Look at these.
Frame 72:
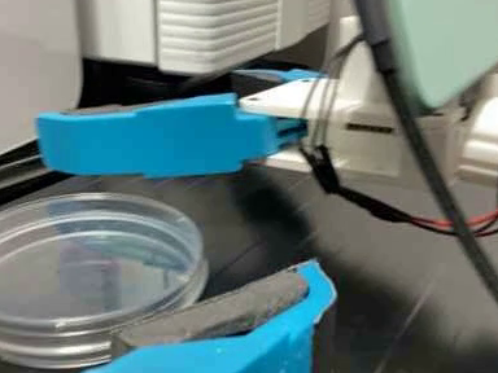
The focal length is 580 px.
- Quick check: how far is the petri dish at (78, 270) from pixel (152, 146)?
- ~6.8cm
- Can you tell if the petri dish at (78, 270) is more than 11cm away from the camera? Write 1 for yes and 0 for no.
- 1
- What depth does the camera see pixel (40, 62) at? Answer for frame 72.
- ~34.5cm
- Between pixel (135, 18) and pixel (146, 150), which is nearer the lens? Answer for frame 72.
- pixel (146, 150)
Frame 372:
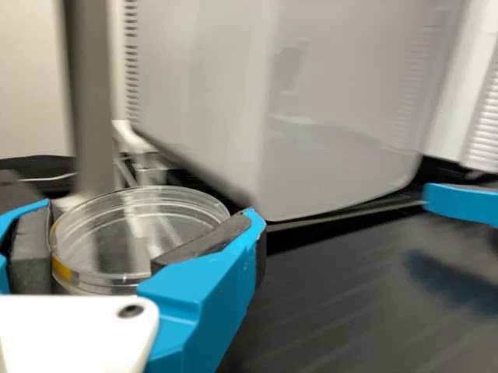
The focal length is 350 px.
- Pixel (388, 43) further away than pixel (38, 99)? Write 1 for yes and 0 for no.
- 0
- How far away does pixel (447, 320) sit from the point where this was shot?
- ~22.0cm
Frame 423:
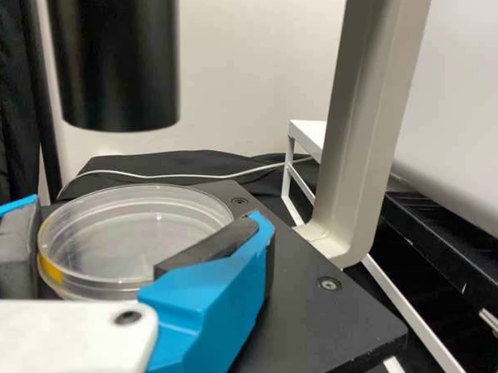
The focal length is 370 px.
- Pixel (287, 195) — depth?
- ~69.1cm
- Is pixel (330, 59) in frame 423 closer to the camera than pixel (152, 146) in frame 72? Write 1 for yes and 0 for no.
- 0
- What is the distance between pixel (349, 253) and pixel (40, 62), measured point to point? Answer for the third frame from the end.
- ~21.2cm
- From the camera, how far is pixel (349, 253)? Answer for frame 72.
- ~26.6cm
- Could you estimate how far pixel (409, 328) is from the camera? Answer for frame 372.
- ~21.1cm
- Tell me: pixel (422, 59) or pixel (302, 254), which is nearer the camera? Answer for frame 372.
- pixel (302, 254)
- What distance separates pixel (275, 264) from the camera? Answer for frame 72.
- ~25.2cm
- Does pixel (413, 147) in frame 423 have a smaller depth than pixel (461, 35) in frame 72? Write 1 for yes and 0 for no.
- 0
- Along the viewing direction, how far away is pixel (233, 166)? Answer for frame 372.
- ~29.0cm
